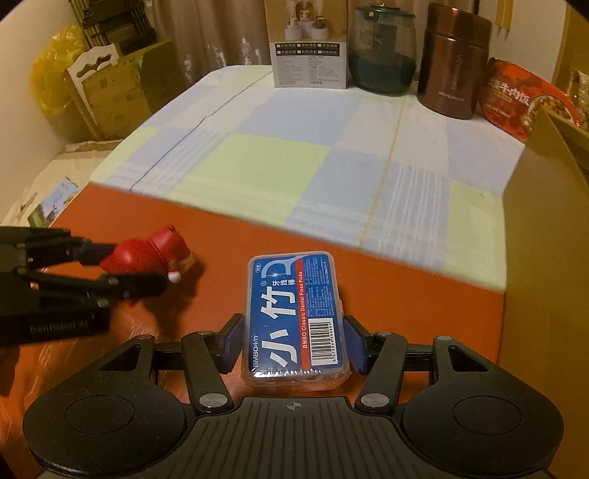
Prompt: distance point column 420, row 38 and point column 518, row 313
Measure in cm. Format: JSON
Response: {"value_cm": 47.6}

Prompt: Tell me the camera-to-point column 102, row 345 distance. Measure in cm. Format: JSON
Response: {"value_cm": 19.2}

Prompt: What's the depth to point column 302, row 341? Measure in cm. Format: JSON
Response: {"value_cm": 12.4}

